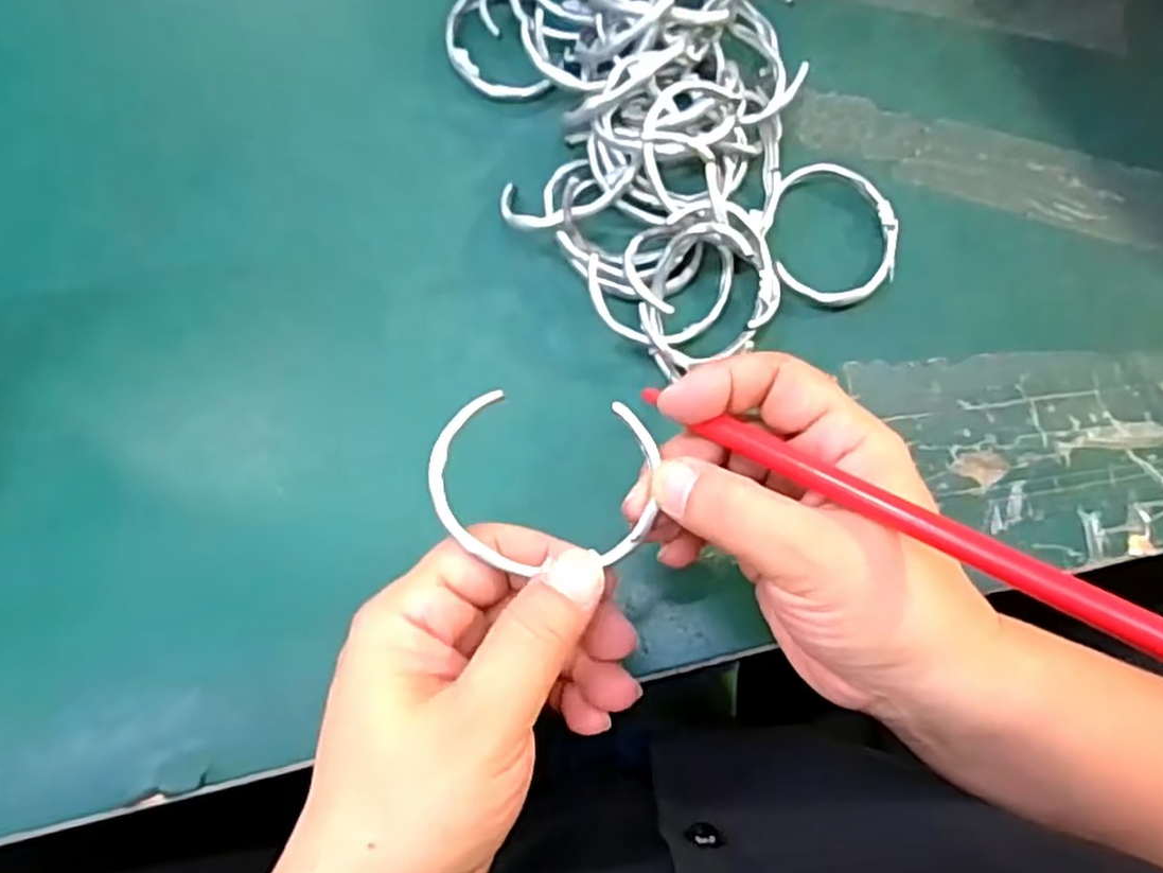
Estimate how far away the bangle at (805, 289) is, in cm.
35.1
